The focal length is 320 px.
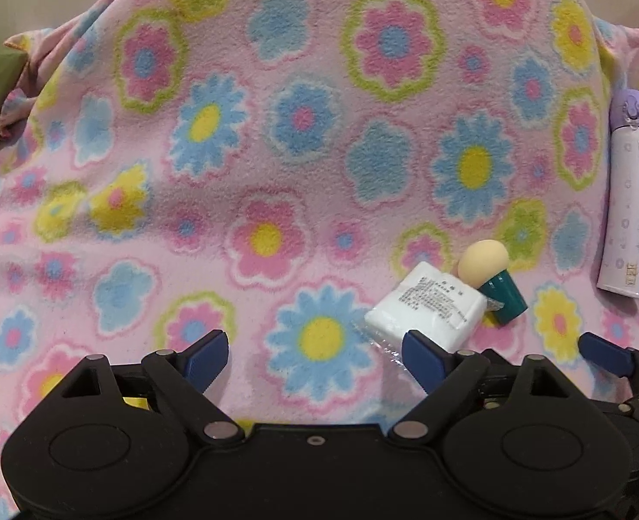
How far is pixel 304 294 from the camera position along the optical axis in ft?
0.670

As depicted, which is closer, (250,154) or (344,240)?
(250,154)

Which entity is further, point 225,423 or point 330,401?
point 330,401

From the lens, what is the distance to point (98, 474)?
3.8 centimetres

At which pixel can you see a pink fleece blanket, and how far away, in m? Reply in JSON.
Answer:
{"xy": [271, 121], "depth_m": 0.193}

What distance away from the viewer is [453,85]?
0.576 feet

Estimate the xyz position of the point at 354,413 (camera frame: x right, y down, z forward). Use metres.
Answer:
(0.018, 0.079, 0.153)

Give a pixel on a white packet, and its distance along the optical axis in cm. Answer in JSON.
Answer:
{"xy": [427, 309], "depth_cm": 16.4}

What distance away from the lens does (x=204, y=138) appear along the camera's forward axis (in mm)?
198

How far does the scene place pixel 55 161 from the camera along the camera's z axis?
0.206 metres

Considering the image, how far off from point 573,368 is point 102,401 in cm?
25.4

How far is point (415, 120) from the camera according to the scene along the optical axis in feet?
0.621

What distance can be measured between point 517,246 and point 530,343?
0.249 ft

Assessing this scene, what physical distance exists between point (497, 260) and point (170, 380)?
0.635 feet

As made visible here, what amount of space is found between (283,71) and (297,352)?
0.176 m

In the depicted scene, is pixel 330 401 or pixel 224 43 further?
pixel 224 43

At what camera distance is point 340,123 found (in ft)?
0.630

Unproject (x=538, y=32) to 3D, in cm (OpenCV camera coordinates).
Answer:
(15.7, -16.3, 14.5)

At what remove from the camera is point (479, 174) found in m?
0.199
